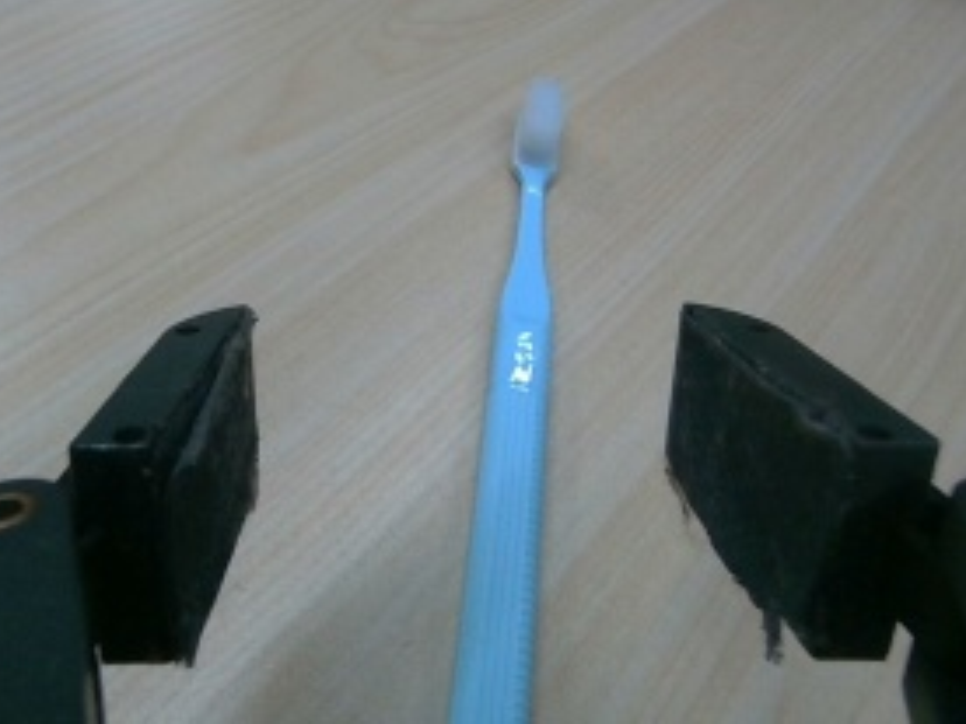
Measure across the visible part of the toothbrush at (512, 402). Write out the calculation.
Actual size ~ 1.2 cm
Opposite edges: (489, 401), (549, 405)
Apparent size = sqrt((549 - 489)**2 + (405 - 401)**2) = 60 px
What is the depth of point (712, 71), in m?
0.255
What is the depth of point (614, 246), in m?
0.198
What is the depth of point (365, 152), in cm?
21.5
